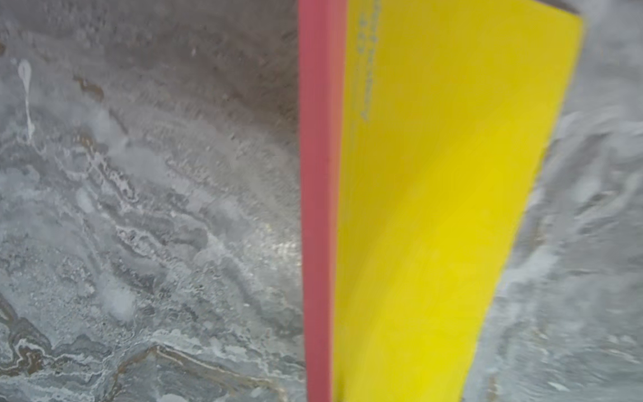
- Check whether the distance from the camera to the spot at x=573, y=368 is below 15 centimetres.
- No.
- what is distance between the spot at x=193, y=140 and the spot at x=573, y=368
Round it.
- The actual distance between the spot at x=193, y=140 and the spot at x=573, y=368 is close to 23 centimetres.
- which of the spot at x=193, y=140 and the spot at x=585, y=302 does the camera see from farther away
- Between the spot at x=193, y=140 and the spot at x=585, y=302, the more distant from the lens is the spot at x=585, y=302.
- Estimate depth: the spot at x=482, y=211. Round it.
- The estimated depth of the spot at x=482, y=211 from the camera is 16 centimetres.
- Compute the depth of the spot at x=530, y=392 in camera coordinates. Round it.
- The estimated depth of the spot at x=530, y=392 from the camera is 21 centimetres.
